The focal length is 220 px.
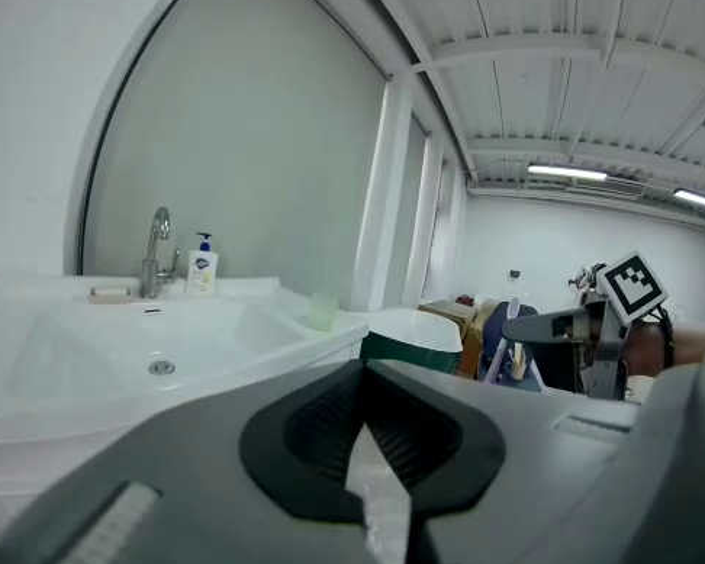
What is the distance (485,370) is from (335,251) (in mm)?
1191

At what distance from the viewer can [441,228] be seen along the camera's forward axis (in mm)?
2920

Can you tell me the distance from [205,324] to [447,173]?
3.346 m

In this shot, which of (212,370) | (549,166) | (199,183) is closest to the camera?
(212,370)

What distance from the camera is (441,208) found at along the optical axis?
2897 millimetres

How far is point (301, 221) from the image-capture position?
114.0 centimetres

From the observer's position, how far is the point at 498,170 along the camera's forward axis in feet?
10.519

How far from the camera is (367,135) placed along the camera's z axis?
1.412m

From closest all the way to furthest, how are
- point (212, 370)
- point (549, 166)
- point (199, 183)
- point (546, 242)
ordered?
point (212, 370) < point (199, 183) < point (549, 166) < point (546, 242)

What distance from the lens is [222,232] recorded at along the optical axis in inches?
32.26

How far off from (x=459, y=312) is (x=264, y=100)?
2.222m

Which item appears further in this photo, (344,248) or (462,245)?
(462,245)

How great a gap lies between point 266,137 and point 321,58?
0.675 metres

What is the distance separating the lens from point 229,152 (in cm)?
74.3

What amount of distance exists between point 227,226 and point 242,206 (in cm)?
11.4

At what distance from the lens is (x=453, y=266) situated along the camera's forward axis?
3.534 meters

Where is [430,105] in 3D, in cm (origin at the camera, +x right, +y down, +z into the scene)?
(79.6, -182.0, 175.2)

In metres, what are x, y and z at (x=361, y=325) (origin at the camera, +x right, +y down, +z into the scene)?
(0.027, 0.126, 0.630)

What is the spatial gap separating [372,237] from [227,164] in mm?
1071

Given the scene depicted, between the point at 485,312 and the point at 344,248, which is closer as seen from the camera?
the point at 344,248

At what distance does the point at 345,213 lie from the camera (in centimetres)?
142.5

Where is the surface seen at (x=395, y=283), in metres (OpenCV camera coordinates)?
(0.443, 0.019, 2.244)

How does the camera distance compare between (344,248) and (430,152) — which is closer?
(344,248)
